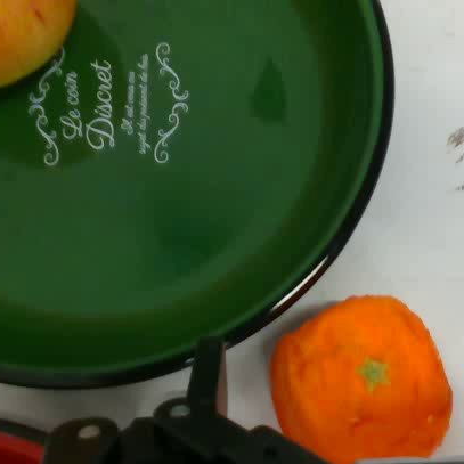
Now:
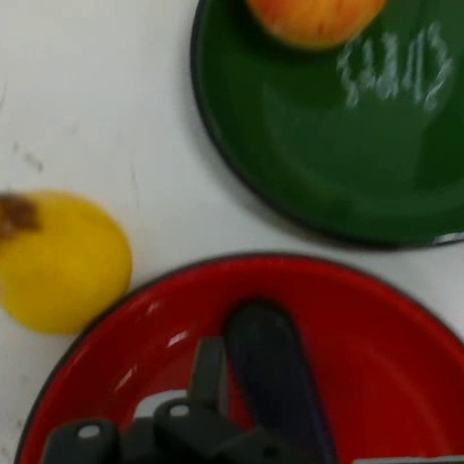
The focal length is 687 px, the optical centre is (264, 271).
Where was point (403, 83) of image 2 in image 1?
[122, 129]
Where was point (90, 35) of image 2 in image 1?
out of view
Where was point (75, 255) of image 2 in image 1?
out of view
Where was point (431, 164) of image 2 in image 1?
[163, 242]
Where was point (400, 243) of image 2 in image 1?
[92, 374]
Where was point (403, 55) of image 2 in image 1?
[120, 90]
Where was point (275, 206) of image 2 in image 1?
out of view
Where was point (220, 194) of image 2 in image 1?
out of view
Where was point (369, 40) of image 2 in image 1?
[74, 71]
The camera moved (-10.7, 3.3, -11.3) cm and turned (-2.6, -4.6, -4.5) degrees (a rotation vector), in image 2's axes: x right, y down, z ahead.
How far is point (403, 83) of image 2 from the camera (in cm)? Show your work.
Match in image 1: (122, 129)
Lens distortion: small
With the camera's turn undone = (122, 129) rotated by (2.6, 4.6, 4.5) degrees = (190, 90)
Disparity in x = 190 − 403 = -213 px
Pixels from centre = 190 − 264 = -74 px
Depth = (focal length × move right − pixels from centre × move ahead) ÷ disparity = (687 × (-10.7) − (-74) × (-11.3)) ÷ (-213) = (-7350.9 − 836.2) ÷ (-213) = -8187.1 ÷ (-213) = 38.4 cm
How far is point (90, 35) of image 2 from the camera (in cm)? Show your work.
Match in image 1: out of view, so can't triangulate
Depth by eye ≈ 40.5 cm
